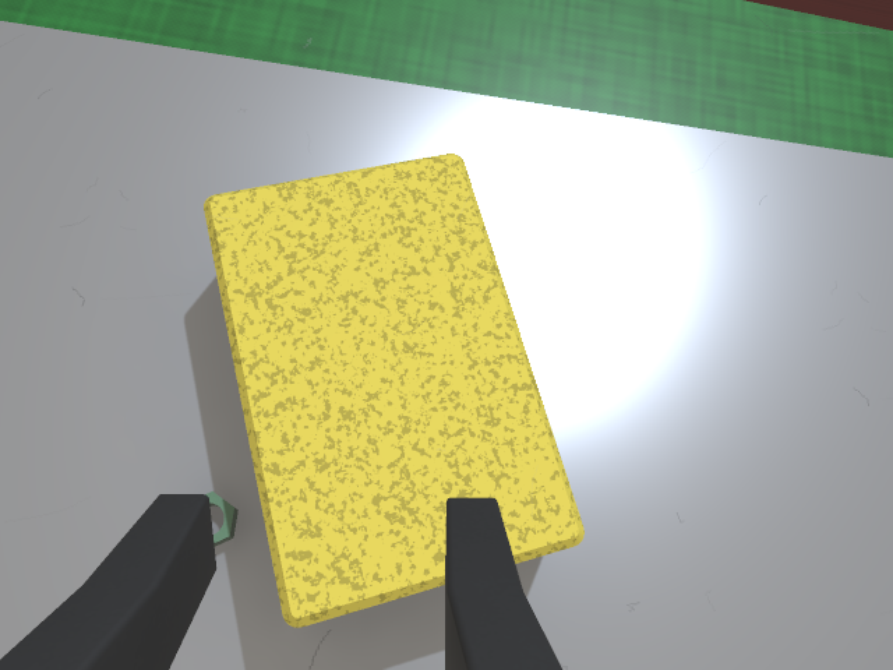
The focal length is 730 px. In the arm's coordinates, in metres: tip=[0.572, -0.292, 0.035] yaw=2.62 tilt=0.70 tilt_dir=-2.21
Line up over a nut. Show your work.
Nut: at (229, 518)
Where the gripper would land if lowered straight down: (337, 553)
Error right in the picture ≈ -0.030 m
Error up in the picture ≈ 0.009 m
Picture right, in the arm's axes = (cos(yaw), sin(yaw)) = (cos(2.62), sin(2.62)) = (-0.867, 0.498)
Picture up, in the arm's axes = (-sin(yaw), cos(yaw)) = (-0.498, -0.867)
Move = error right · picture right + error up · picture up = -0.030 · (-0.867, 0.498) + 0.009 · (-0.498, -0.867) = (0.022, -0.023) m
Target = tip + move = (0.572, -0.292) + (0.022, -0.023) = (0.594, -0.315) m
Distance to move = √(0.022² + (-0.023)²) = 0.032 m
Lined up before moving (within 0.02 m)? 0.032 ≥ 0.02, so no
